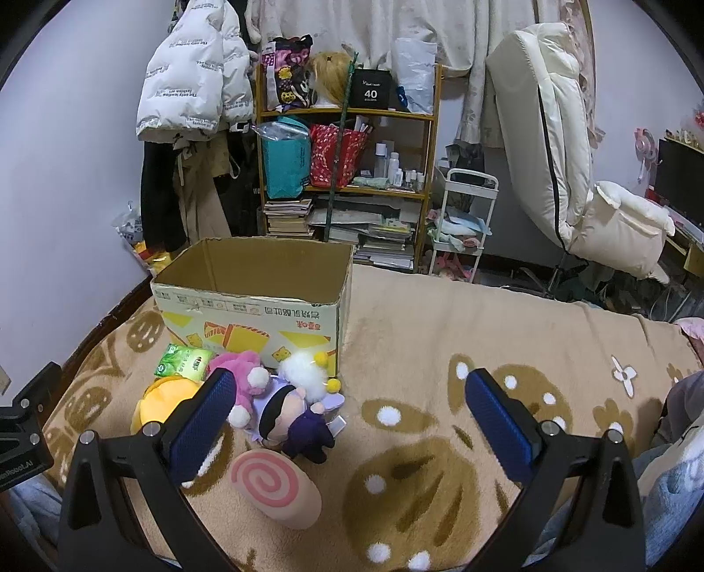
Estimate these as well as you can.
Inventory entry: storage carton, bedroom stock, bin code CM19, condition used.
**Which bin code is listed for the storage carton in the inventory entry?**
CM19

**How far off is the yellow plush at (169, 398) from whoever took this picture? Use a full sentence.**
The distance between the lens and the yellow plush at (169, 398) is 8 inches.

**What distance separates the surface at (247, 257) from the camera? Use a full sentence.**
Relative to the camera, the surface at (247, 257) sits at a depth of 16 inches.

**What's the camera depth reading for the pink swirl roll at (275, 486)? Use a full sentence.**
Looking through the camera, the pink swirl roll at (275, 486) is about 7 inches away.

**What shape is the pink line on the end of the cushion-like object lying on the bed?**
The pink line forms a spiral.

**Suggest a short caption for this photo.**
Two gripper arms reach over a bed with plush toys beside an open cardboard box.

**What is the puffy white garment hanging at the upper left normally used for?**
Keeping warm in cold weather

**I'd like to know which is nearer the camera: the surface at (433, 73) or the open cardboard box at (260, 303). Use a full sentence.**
In the comparison between the surface at (433, 73) and the open cardboard box at (260, 303), the closer to the camera is the open cardboard box at (260, 303).

